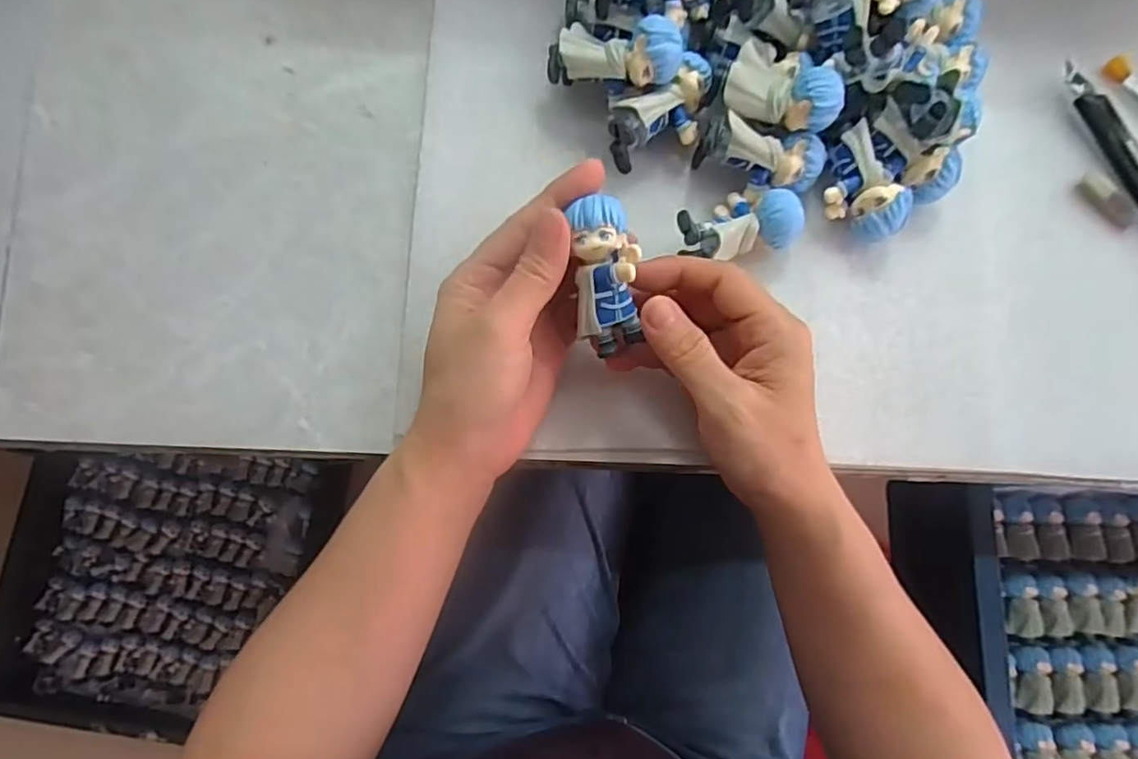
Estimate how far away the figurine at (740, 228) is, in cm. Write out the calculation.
Opposite edges: (683, 238), (804, 212)
Physical size ~ 6.3 cm
Size in pixels = sqrt((804 - 683)**2 + (238 - 212)**2) = 124 px
Focal length ~ 620 px
Depth = focal length * physical size / size in pixels = 620 * 6.3 / 124 = 31.5 cm
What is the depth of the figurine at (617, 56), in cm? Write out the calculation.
Opposite edges: (549, 51), (685, 51)
Physical size ~ 6.6 cm
Size in pixels = 685 - 549 = 136 px
Depth = focal length * physical size / size in pixels = 620 * 6.6 / 136 = 30.1 cm
